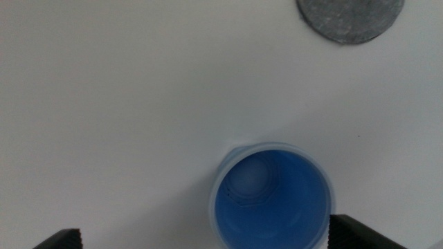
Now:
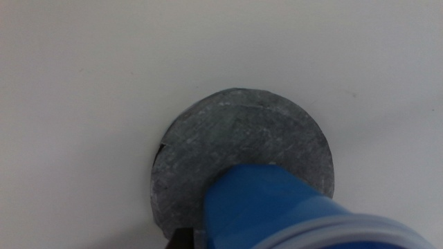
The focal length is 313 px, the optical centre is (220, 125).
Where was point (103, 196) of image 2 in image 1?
[277, 16]
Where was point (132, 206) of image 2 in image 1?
[295, 22]
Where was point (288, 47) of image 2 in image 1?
out of view
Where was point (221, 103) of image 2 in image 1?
out of view
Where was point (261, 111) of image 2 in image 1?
out of view
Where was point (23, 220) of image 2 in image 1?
[231, 38]
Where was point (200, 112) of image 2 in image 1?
out of view
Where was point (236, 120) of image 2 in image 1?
out of view
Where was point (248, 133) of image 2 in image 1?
out of view
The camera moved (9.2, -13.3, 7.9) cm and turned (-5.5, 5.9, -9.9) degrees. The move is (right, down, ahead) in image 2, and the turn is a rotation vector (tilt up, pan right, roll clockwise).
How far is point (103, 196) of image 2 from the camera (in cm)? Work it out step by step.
Match in image 1: (277, 16)
Lens distortion: small
Without the rotation = (277, 16) rotated by (5.5, -5.9, 9.9) degrees = (267, -8)
Shift in y = -8 - 196 = -204 px
Pixels from centre = -8 - 125 = -133 px
Depth = (focal length * move down - pixels from centre * move ahead) / shift = (313 * (-13.3) - (-133) * 7.9) / (-204) = (-4162.9 - (-1050.7)) / (-204) = -3112.2 / (-204) = 15.3 cm
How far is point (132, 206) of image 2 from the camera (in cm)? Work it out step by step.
Match in image 1: (295, 22)
Lens distortion: small
Without the rotation = (295, 22) rotated by (5.5, -5.9, 9.9) degrees = (283, 2)
Shift in y = 2 - 206 = -204 px
Pixels from centre = 2 - 125 = -123 px
Depth = (focal length * move down - pixels from centre * move ahead) / shift = (313 * (-13.3) - (-123) * 7.9) / (-204) = (-4162.9 - (-971.7)) / (-204) = -3191.2 / (-204) = 15.6 cm
